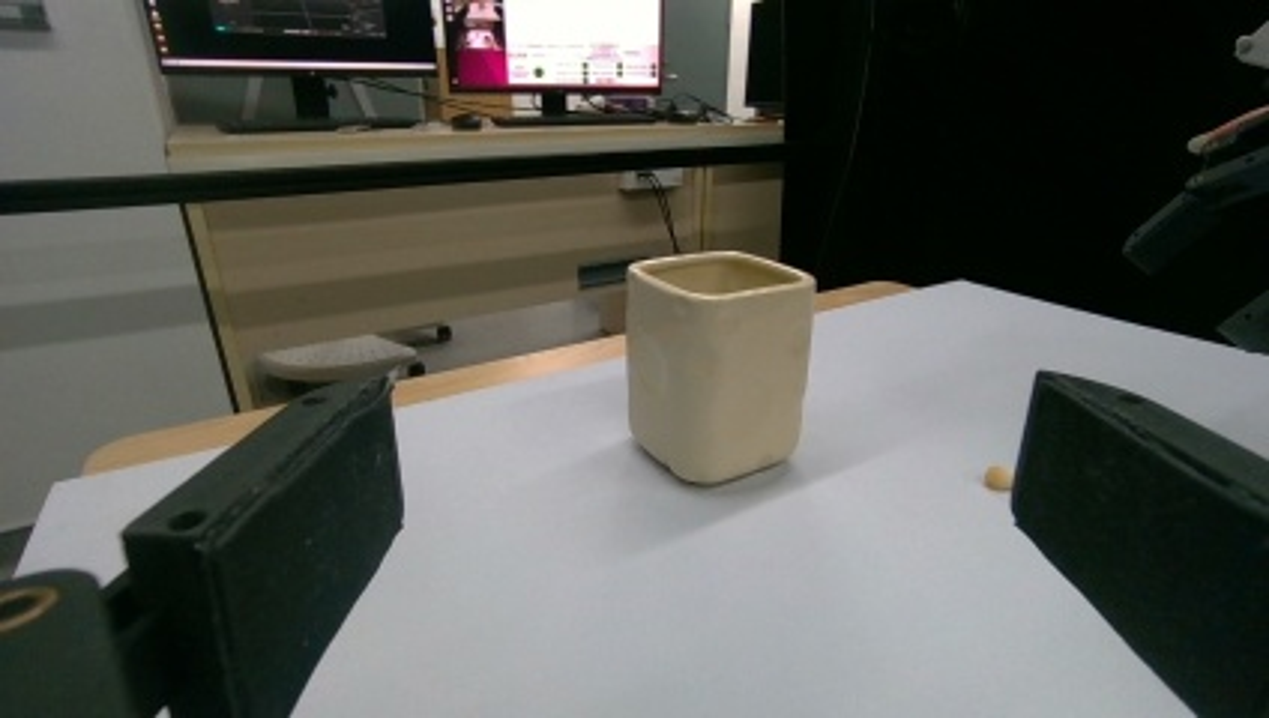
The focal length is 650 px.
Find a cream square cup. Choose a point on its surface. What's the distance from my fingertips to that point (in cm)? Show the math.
Where the fingertips would meet: at (690, 402), depth: about 11.4 cm
Cream square cup: at (719, 306), depth: about 30.9 cm
Ahead = object depth - fingertip depth = 30.9 - 11.4 = 19.5 cm
Right of the fingertips: about 3.1 cm
Down from the fingertips: about -3.3 cm
Total distance = sqrt(ahead^2 + right^2 + down^2) = sqrt(19.5^2 + 3.1^2 + (-3.3)^2) = 20.0 cm
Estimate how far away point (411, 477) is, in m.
0.365
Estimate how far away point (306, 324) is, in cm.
137.9
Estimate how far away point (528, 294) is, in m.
1.604
